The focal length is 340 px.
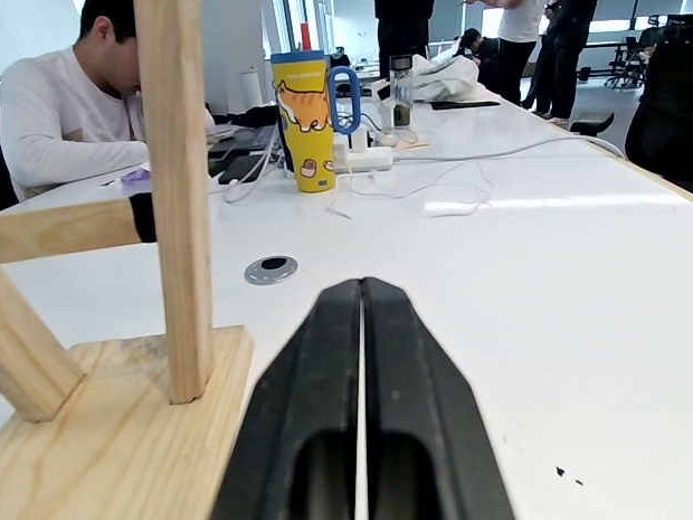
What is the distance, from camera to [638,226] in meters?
0.392

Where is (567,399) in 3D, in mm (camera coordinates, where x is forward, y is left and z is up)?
(207, -138, -88)

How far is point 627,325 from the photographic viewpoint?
256mm

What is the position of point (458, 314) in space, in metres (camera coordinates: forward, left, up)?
(0.286, -0.096, -0.047)

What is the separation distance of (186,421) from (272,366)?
6.38 inches

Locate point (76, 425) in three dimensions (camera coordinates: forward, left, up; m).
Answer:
(0.197, 0.158, -0.097)

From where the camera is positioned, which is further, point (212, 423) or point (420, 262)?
point (420, 262)

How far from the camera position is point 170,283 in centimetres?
17.9

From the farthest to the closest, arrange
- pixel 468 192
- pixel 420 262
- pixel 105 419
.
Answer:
pixel 468 192 → pixel 420 262 → pixel 105 419

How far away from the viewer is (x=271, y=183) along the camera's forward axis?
0.686 m

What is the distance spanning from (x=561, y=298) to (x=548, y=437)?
5.71 inches

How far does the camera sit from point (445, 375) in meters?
0.064

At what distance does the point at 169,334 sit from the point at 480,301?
0.800 ft

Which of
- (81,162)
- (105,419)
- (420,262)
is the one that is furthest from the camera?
(81,162)

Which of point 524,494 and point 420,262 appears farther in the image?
point 420,262

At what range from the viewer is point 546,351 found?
0.795 feet

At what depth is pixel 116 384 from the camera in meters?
0.222

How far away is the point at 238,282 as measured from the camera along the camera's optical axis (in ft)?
1.202

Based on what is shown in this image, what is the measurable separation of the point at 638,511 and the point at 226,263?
15.64 inches

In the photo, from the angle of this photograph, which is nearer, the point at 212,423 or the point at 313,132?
the point at 212,423

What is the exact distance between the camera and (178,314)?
185 mm

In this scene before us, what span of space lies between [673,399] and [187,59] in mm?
321

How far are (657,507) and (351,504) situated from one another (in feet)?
0.615
